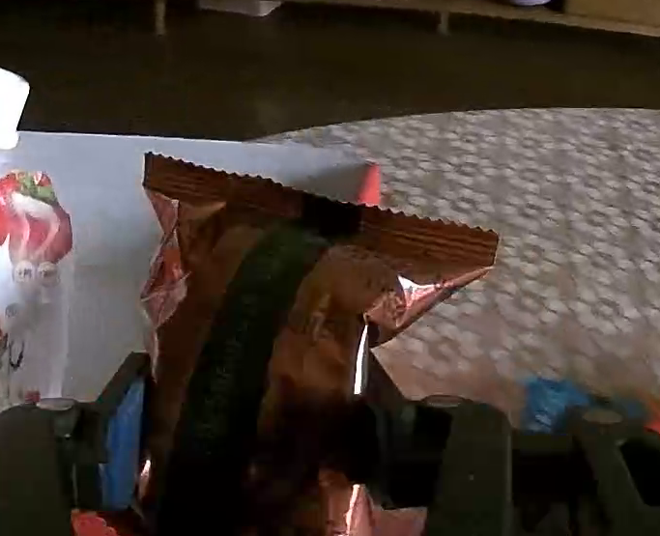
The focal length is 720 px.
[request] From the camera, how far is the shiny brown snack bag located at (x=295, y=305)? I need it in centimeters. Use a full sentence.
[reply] The range from the camera to the shiny brown snack bag located at (x=295, y=305) is 12.2 centimetres.
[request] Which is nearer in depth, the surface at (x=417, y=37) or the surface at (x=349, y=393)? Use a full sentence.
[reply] Measured from the camera, the closer of the surface at (x=417, y=37) and the surface at (x=349, y=393) is the surface at (x=349, y=393).
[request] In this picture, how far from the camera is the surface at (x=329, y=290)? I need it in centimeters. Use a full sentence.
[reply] The surface at (x=329, y=290) lies at roughly 12.3 centimetres from the camera.
